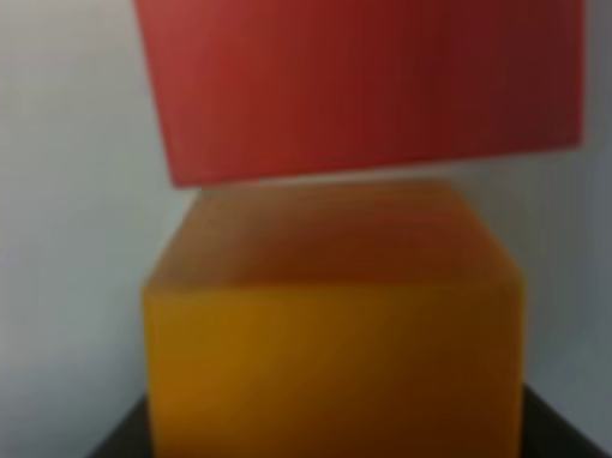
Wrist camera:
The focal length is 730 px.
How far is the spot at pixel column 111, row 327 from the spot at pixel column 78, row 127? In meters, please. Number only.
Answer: 0.03
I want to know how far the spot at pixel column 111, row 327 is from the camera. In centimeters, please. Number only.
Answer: 12
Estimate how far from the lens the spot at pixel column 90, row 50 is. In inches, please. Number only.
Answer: 4
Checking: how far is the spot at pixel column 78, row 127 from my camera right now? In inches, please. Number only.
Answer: 4
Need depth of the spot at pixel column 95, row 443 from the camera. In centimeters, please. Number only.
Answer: 10
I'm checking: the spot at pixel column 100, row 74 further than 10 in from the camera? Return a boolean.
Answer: false
